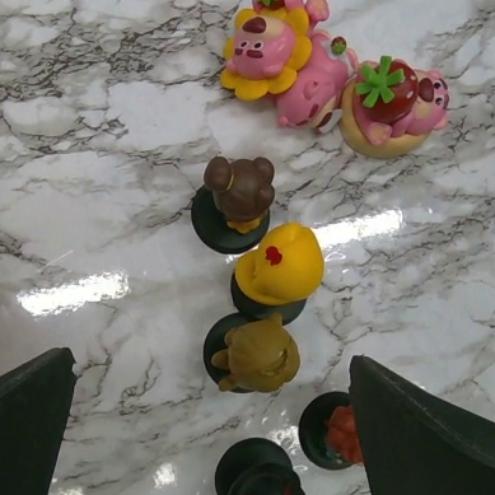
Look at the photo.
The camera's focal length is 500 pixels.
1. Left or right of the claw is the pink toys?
right
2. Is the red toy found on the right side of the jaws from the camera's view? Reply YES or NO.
YES
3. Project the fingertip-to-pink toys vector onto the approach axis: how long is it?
about 198 millimeters
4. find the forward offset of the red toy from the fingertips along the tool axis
about 34 millimeters
